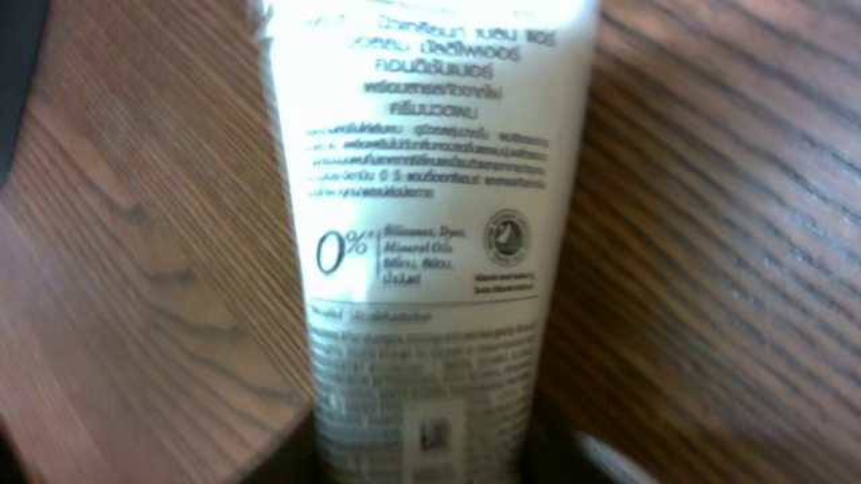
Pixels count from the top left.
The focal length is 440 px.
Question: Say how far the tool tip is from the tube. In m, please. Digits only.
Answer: 0.067

